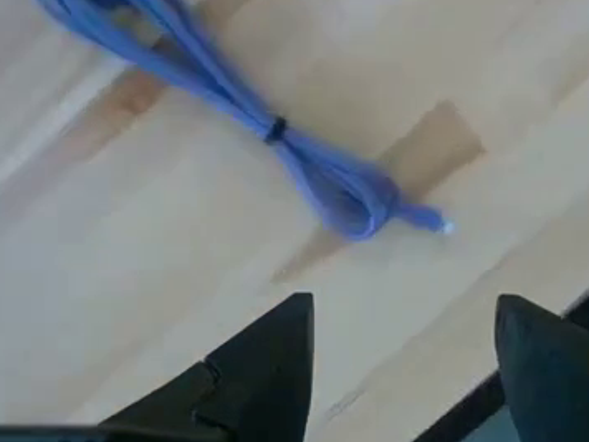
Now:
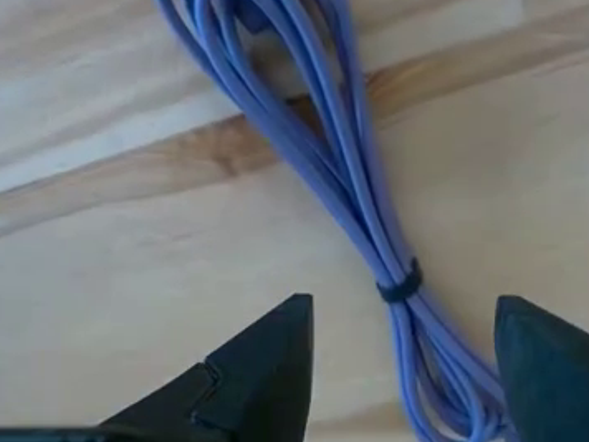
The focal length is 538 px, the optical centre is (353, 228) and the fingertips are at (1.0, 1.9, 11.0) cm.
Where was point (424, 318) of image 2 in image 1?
[303, 146]
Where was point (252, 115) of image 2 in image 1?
[137, 60]
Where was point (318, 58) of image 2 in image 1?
[159, 8]
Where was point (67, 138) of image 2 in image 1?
[17, 139]
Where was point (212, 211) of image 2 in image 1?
[136, 143]
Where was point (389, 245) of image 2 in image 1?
[256, 108]
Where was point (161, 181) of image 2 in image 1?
[92, 139]
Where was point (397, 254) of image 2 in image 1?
[264, 112]
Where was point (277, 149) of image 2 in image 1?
[162, 79]
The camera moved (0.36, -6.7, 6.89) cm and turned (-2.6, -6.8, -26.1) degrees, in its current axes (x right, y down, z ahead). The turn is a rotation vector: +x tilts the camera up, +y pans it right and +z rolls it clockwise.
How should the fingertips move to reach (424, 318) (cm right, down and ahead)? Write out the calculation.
Match in image 1: (303, 146)
Lens distortion: small
Corrected for the turn = (303, 146) rotated by (2.6, 6.8, 26.1) degrees = (412, 122)
Disparity in y = 122 - 318 = -196 px
Pixels from centre = 122 - 228 = -106 px
Depth = (focal length * move down - pixels from centre * move ahead) / disparity = (538 * (-6.7) - (-106) * 6.89) / (-196) = (-3604.6 - (-730.34)) / (-196) = -2874.26 / (-196) = 14.7 cm
Right of the camera = (x - centre x) * depth / focal length = (424 - 353) * 14.7 / 538 = 1.9 cm
Down from the camera = (y - centre y) * depth / focal length = (318 - 228) * 14.7 / 538 = 2.5 cm
From the fingertips = (right, down, depth) - fingertips = (1.9, 2.5, 14.7) - (1.0, 1.9, 11.0) = (0.9, 0.6, 3.7) cm
Would closing now pinch that exact spot? no
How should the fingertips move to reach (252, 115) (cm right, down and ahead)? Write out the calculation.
Match in image 1: (137, 60)
Lens distortion: small
Corrected for the turn = (137, 60) rotated by (2.6, 6.8, 26.1) degrees = (301, -24)
Disparity in y = -24 - 115 = -139 px
Pixels from centre = -24 - 228 = -252 px
Depth = (focal length * move down - pixels from centre * move ahead) / disparity = (538 * (-6.7) - (-252) * 6.89) / (-139) = (-3604.6 - (-1736.28)) / (-139) = -1868.32 / (-139) = 13.4 cm
Right of the camera = (x - centre x) * depth / focal length = (252 - 353) * 13.4 / 538 = -2.5 cm
Down from the camera = (y - centre y) * depth / focal length = (115 - 228) * 13.4 / 538 = -2.8 cm
From the fingertips = (right, down, depth) - fingertips = (-2.5, -2.8, 13.4) - (1.0, 1.9, 11.0) = (-3.5, -4.7, 2.4) cm
Would closing now pinch that exact spot? no
